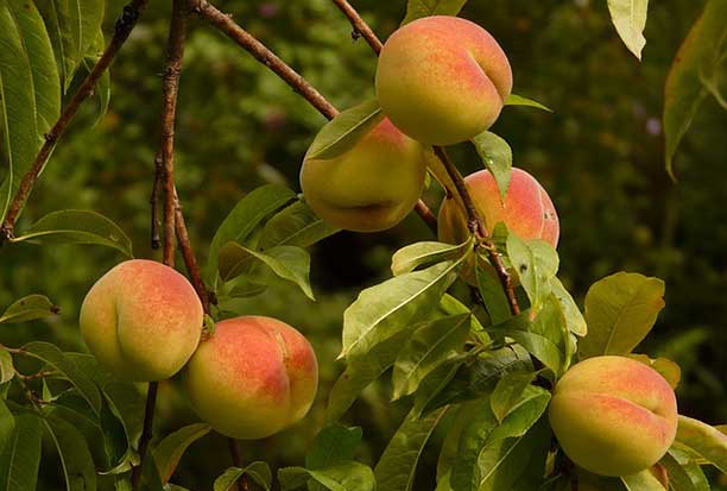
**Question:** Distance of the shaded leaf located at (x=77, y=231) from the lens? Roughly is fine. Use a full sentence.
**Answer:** From the lens, the shaded leaf located at (x=77, y=231) is about 40 in away.

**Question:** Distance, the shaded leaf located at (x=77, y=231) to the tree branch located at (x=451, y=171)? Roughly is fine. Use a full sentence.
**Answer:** A straight line from the shaded leaf located at (x=77, y=231) to the tree branch located at (x=451, y=171) would be 9 in long.

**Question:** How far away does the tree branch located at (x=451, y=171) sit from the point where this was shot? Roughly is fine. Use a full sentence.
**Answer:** The z-distance from the camera to the tree branch located at (x=451, y=171) is 38 in.

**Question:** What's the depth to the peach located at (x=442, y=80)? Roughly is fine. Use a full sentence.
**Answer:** By my estimate, the peach located at (x=442, y=80) is 36 in from the camera.

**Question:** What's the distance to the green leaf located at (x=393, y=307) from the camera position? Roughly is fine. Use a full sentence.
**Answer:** The green leaf located at (x=393, y=307) has a depth from the camera of 37 in.

